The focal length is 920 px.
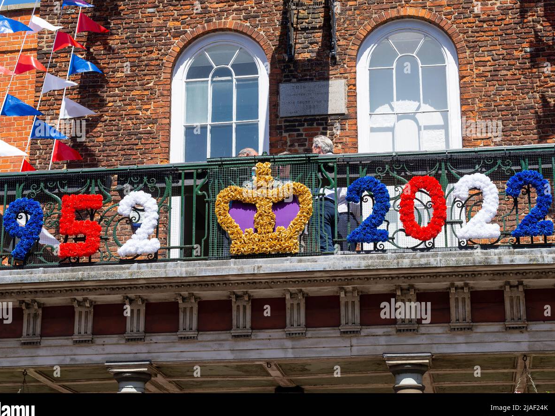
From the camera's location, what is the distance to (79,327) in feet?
36.0

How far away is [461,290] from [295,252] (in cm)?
193

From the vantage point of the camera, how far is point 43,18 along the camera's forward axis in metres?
14.6

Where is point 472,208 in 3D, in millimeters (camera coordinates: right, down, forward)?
(2401, 12, 11315)

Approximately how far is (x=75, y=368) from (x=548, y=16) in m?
8.28

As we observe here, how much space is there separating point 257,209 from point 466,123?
13.0 ft

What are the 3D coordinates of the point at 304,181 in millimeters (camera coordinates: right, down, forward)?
(324, -311, 10896)

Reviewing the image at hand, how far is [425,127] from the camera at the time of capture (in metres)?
13.3

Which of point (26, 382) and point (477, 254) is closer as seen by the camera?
point (477, 254)

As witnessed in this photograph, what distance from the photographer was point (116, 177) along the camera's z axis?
13.5 meters

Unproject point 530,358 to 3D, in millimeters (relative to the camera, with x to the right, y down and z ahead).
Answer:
(2991, 1779, 10870)

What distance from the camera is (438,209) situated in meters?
10.3

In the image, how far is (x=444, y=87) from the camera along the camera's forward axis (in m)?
13.4

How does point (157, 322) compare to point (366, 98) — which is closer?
point (157, 322)

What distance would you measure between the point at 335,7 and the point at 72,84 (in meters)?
4.08

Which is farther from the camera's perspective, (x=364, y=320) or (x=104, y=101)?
(x=104, y=101)

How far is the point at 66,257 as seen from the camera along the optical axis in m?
11.0

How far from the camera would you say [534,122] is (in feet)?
42.5

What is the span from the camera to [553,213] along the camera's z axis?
12.3 m

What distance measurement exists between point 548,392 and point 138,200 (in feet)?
18.7

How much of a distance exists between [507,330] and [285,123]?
15.7 ft
